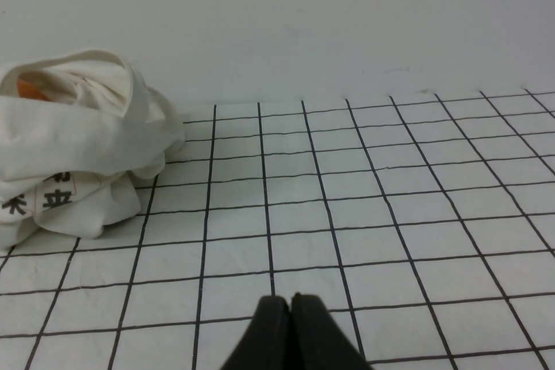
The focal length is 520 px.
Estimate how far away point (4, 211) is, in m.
0.336
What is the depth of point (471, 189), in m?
0.427
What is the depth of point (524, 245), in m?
0.368
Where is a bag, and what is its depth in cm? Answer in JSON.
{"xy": [32, 149], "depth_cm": 32.2}
